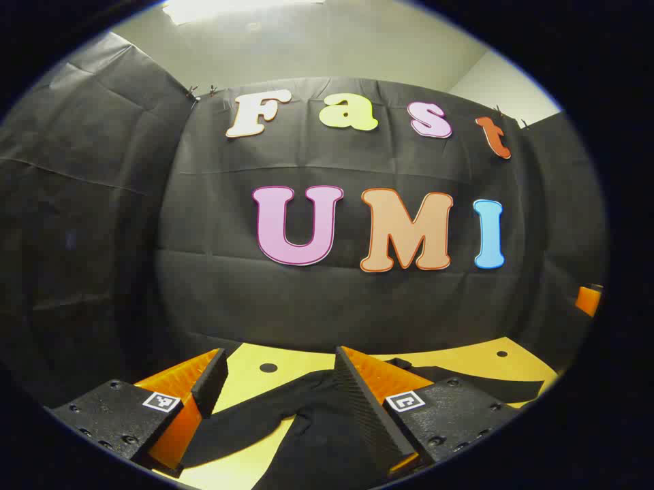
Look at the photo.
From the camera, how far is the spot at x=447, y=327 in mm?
About 639 mm

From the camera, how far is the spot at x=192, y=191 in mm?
About 689 mm

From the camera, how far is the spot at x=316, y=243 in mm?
About 675 mm

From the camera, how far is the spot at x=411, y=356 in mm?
About 618 mm

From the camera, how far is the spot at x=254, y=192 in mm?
About 689 mm

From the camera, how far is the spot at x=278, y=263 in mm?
About 668 mm

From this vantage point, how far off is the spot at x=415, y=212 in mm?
About 665 mm

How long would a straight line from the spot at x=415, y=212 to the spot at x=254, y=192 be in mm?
About 548 mm

